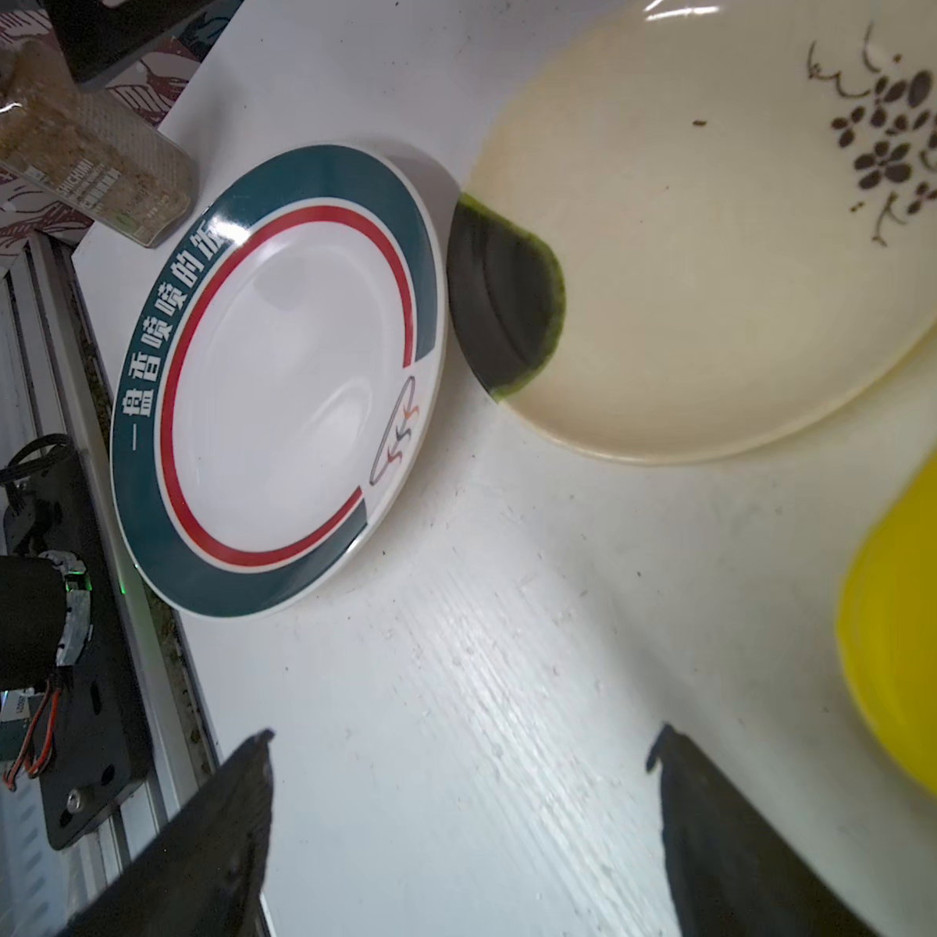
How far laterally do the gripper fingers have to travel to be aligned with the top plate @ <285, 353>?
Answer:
Roughly 8.3 cm left for the top plate @ <285, 353>.
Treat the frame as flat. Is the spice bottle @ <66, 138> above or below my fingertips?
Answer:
The spice bottle @ <66, 138> appears above the fingertips in the frame.
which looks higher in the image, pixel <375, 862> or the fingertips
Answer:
In the image, the fingertips appear higher than pixel <375, 862>.
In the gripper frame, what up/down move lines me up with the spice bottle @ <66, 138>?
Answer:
The gripper's vertical error to the spice bottle @ <66, 138>, expressed in its own frame, is 10.5 cm up.
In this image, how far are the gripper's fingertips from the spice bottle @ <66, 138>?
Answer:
The fingertips are 33.4 cm from the spice bottle @ <66, 138>.
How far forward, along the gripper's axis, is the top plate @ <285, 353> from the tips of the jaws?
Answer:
Estimated 18.3 cm.
